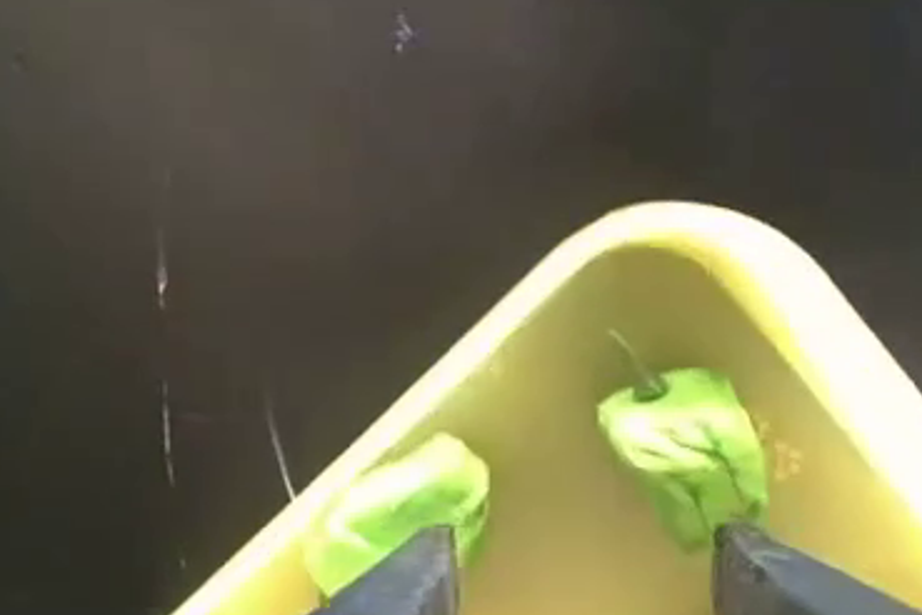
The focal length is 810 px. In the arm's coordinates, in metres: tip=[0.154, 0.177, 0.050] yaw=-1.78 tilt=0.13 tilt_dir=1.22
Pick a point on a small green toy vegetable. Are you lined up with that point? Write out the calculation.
Small green toy vegetable: pixel (418, 493)
Spot straight below the gripper: (613, 441)
Error right in the picture ~ -0.033 m
Error up in the picture ~ -0.006 m
Picture right, in the arm's axes = (cos(yaw), sin(yaw)) = (cos(-1.78), sin(-1.78)) = (-0.208, -0.978)
Picture up, in the arm's axes = (-sin(yaw), cos(yaw)) = (0.978, -0.208)
Move = error right * picture right + error up * picture up = -0.033 * (-0.208, -0.978) + (-0.006) * (0.978, -0.208) = (0.001, 0.034) m
Goal = tip + move = (0.154, 0.177) + (0.001, 0.034) = (0.155, 0.211) m
Length of the move = sqrt(0.001**2 + 0.034**2) = 0.034 m
Lined up (within 0.02 m)? 0.034 >= 0.02, so no
